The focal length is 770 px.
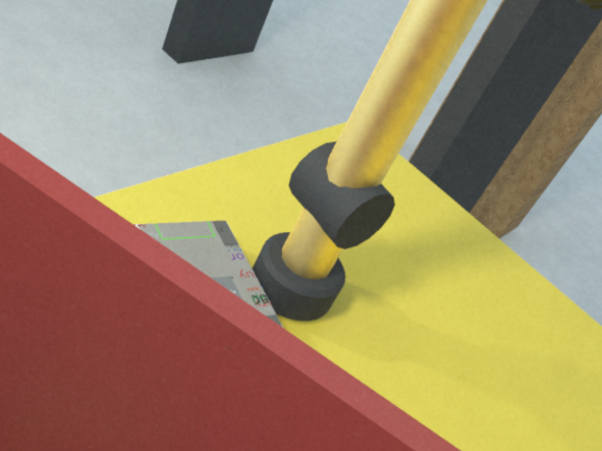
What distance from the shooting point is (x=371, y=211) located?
52.6 centimetres

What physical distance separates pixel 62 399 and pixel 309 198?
25.7 centimetres

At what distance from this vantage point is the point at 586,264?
7.119 ft

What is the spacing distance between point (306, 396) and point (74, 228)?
3.83 inches

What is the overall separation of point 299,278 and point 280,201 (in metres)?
0.136

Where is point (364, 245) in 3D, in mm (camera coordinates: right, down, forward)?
(57, 18, 687)

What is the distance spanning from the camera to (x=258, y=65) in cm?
229.1

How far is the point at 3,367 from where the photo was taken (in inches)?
12.74

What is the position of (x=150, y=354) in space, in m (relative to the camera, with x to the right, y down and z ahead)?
(-0.054, 0.046, 0.279)

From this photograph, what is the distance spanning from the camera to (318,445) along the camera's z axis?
10.27 inches

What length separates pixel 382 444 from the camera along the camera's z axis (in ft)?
0.812

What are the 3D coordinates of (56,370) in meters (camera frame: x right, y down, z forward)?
(-0.096, 0.057, 0.308)

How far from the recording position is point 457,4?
0.434 meters

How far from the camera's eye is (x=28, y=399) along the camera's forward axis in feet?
1.071

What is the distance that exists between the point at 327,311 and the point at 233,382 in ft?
1.087

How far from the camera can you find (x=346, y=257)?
2.184ft
